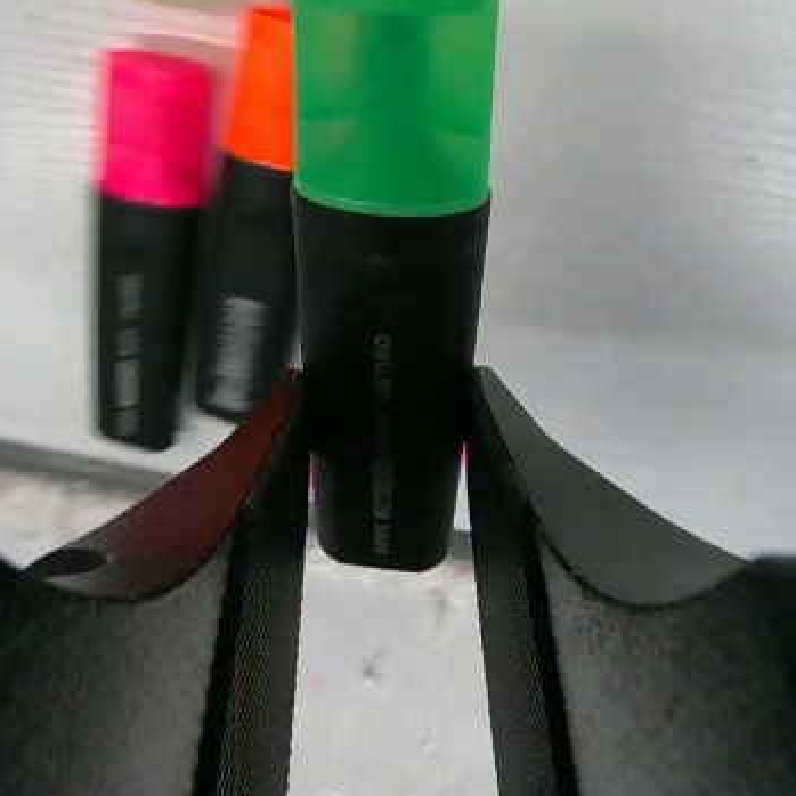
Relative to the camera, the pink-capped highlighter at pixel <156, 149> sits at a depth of 20 cm.
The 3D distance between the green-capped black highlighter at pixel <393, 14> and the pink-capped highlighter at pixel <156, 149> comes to 12 cm.
